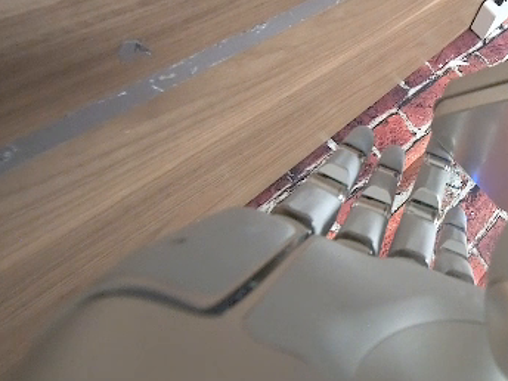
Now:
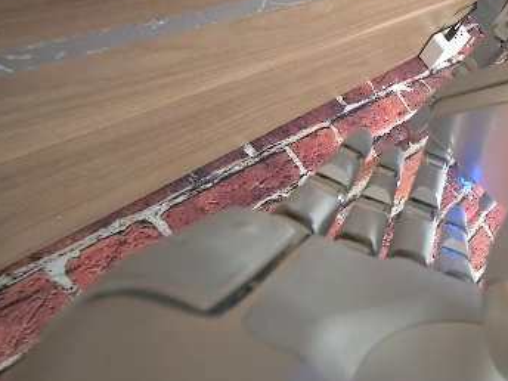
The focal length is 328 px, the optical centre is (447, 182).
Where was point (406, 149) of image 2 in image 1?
hidden
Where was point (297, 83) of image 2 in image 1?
[367, 72]
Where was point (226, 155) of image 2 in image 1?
[314, 151]
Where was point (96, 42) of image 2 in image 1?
[219, 53]
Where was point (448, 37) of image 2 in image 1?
[498, 2]
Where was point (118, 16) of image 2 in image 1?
[233, 26]
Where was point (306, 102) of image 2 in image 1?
[374, 91]
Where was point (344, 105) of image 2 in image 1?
[407, 89]
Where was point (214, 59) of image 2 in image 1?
[304, 57]
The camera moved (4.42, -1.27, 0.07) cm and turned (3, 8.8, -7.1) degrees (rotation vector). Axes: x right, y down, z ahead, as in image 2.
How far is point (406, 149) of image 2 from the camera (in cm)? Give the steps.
In image 1: hidden, so can't triangulate
Depth by eye ~ 70.3 cm
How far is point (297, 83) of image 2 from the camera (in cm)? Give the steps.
In image 1: (367, 72)
Lens distortion: small, but non-square pixels can throw off triangulation
Depth by eye ~ 49.5 cm
